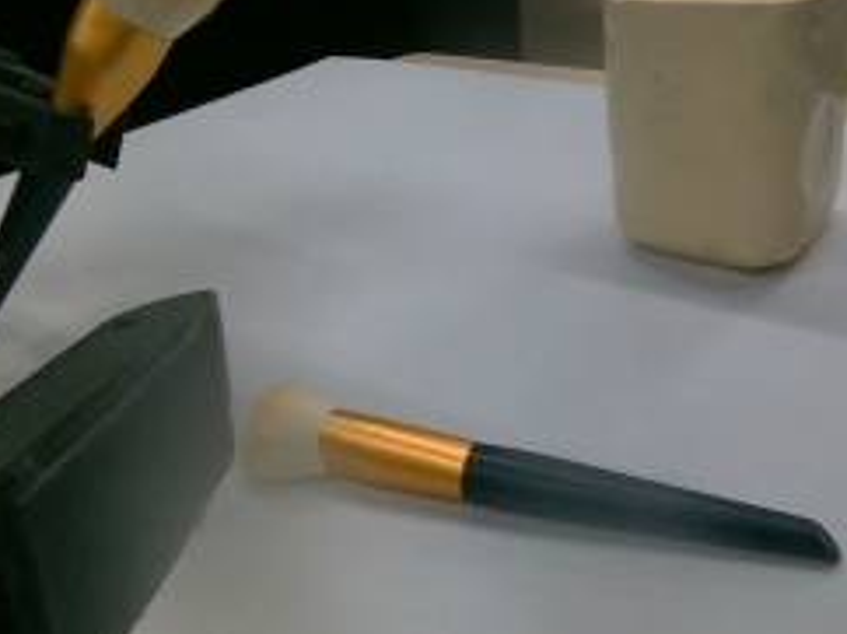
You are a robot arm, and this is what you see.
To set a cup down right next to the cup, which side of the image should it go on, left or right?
Right
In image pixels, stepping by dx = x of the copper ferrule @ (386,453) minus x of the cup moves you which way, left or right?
Left
